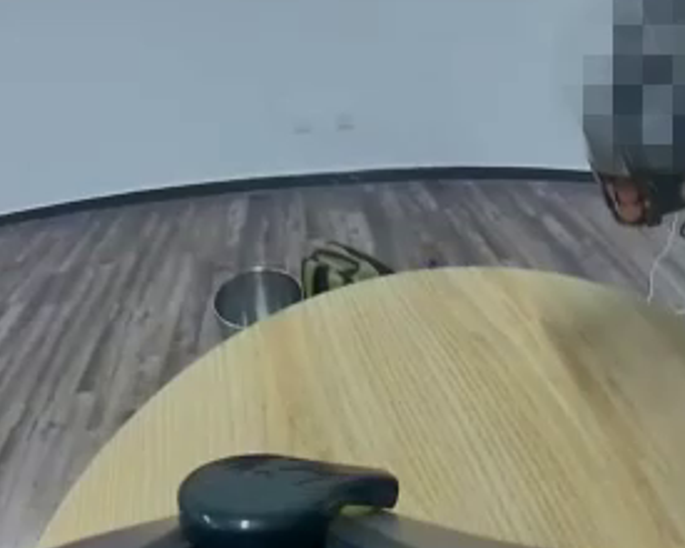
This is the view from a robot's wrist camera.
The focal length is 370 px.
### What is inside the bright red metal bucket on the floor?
The metal bucket on the floor is silver, not red, and nothing can be clearly seen inside it.

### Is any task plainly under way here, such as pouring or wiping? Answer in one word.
No

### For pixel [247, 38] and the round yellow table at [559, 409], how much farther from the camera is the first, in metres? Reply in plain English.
The gap is 1.60 m.

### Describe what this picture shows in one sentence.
A rounded light wood-grain surface with a glossy dark object at its near edge stands over a grey wood-look floor, where a silver metal container and a patterned green and black item sit, with a plain pale wall behind and a partly pixelated figure at the upper right.

